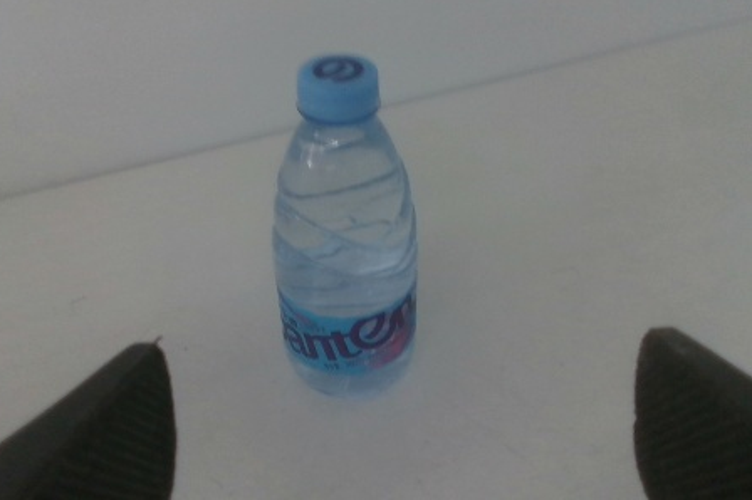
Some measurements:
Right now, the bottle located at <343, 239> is 19.4 centimeters from the gripper tips.
